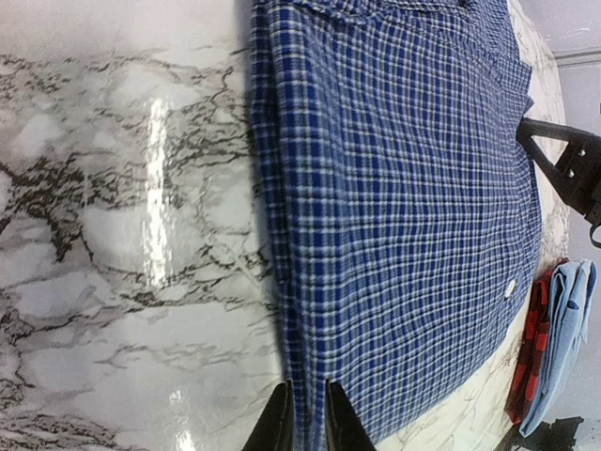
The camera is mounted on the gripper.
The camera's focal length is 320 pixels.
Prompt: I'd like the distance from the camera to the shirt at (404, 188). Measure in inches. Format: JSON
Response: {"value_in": 5.6}

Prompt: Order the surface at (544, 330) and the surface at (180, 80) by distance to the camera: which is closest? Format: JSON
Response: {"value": "surface at (180, 80)"}

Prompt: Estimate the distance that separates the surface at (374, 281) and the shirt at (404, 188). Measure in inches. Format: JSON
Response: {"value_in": 1.8}

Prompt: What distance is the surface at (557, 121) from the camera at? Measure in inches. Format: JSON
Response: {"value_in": 16.3}

